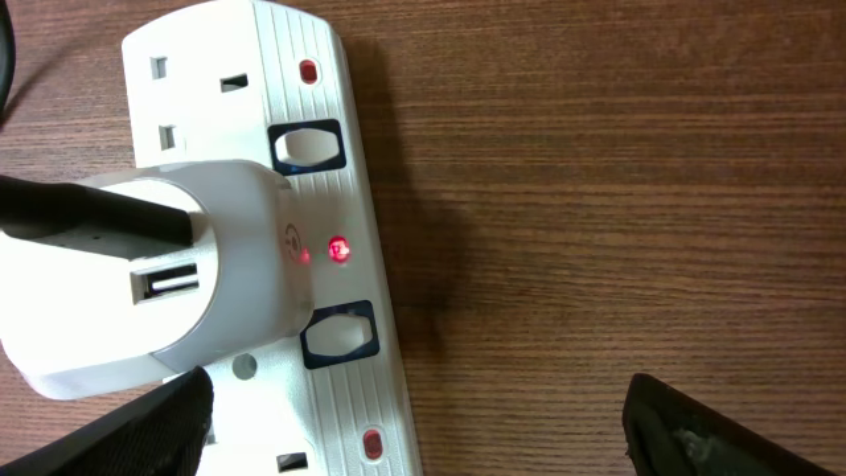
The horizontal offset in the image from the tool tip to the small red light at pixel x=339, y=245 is 0.9 in to the left.
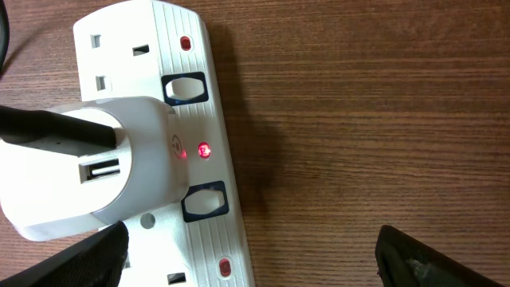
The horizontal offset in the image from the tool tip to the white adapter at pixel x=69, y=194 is 2.4 in to the left.
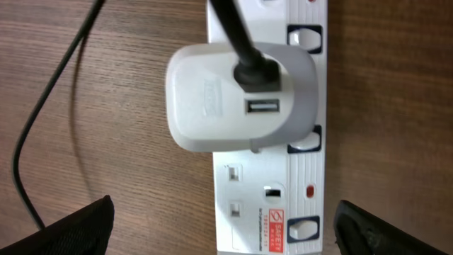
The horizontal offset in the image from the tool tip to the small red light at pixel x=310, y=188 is 1.9 in to the right.
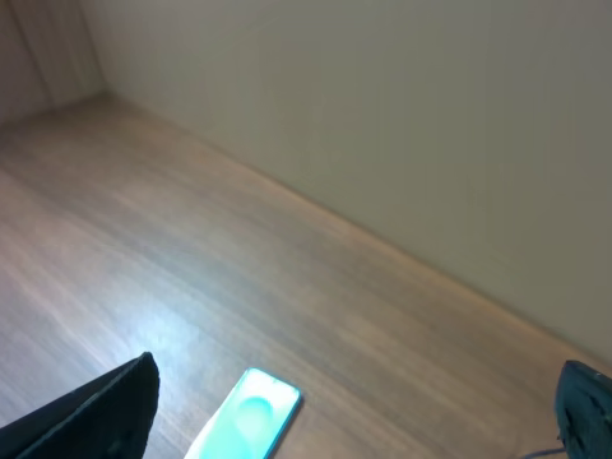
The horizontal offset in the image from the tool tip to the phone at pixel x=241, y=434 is 4.8 in to the left.
